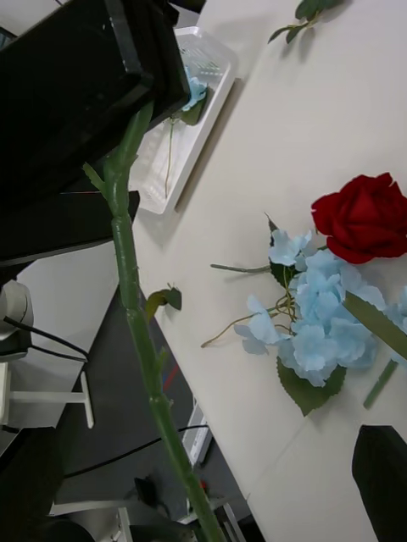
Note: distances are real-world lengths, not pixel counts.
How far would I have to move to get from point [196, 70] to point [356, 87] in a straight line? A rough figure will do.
Approximately 47 cm
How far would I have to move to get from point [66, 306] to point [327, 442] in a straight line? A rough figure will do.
Approximately 279 cm
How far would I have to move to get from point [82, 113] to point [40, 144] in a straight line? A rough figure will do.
Approximately 2 cm
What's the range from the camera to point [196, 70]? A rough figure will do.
Approximately 78 cm
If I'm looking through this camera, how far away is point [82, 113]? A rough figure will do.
Approximately 11 cm
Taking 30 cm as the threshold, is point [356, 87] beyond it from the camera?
Yes
